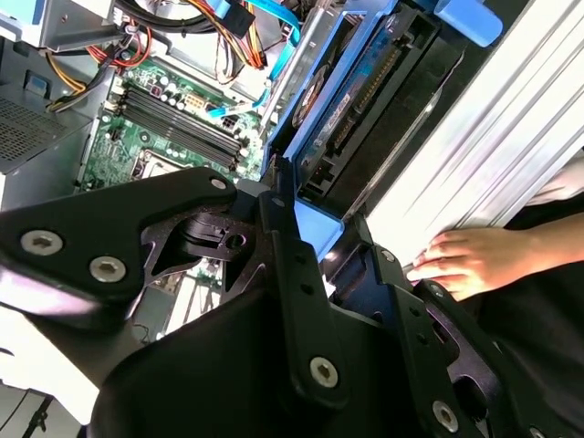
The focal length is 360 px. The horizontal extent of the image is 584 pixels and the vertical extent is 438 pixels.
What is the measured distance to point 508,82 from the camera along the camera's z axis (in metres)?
0.41

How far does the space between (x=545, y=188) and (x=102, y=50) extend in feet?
2.61

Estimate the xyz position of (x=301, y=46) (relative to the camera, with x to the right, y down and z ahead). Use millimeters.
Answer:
(8, -118, 248)

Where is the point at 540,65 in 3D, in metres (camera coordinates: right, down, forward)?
(0.278, -0.169, 0.397)

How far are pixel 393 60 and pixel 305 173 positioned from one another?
51 mm

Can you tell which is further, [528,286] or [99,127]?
[528,286]

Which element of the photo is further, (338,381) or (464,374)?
(464,374)

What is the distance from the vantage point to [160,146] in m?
0.41

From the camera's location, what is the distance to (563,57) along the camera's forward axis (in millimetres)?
394

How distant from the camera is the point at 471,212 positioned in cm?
49.0

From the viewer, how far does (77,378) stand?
2.38 inches

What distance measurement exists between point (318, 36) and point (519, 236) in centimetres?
39.8

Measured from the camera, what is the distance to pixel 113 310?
0.06 meters

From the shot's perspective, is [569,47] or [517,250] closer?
[569,47]

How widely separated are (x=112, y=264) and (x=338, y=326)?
51 millimetres

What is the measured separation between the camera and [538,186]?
472mm

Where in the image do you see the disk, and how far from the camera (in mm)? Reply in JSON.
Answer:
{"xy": [356, 101], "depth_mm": 128}

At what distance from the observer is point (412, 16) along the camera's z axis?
4.52 inches
